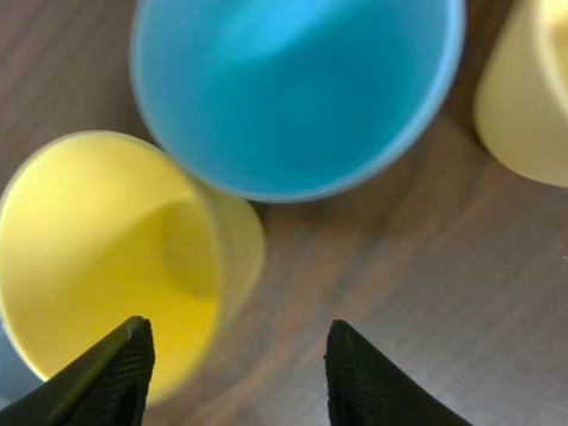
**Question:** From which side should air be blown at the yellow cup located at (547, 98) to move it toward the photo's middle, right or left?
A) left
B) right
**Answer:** B

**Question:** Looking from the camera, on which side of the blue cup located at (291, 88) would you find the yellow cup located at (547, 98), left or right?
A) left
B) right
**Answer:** B

